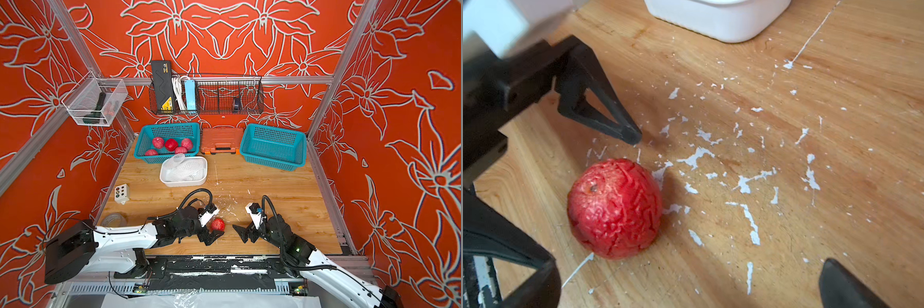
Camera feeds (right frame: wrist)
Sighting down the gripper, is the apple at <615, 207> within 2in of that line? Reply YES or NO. NO
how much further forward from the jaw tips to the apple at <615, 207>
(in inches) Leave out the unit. 2.7
